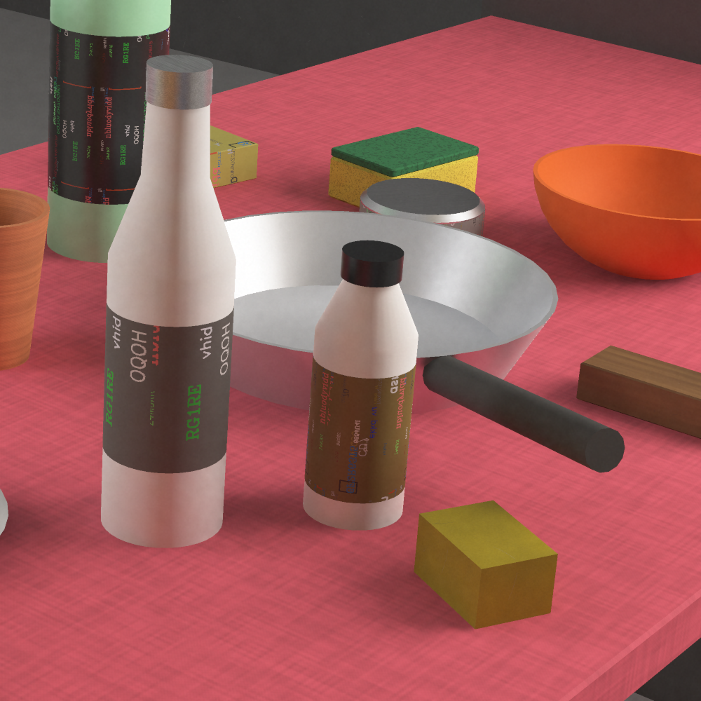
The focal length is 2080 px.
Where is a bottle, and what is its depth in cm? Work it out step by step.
Location: (169, 327)
Edges: (158, 547), (181, 55)
Span in pixels = sqrt((181 - 158)**2 + (547 - 55)**2) = 493 px
True span ~ 23.5 cm
Depth = focal length * true span / span in pixels = 2080 * 23.5 / 493 = 99.1 cm
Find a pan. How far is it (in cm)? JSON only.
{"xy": [443, 303], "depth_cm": 131.2}
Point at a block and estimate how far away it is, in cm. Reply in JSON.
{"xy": [485, 563], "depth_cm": 94.3}
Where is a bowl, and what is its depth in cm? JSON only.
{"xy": [626, 191], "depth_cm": 147.4}
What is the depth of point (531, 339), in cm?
118.8
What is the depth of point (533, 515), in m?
1.060
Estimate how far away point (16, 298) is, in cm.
116.3
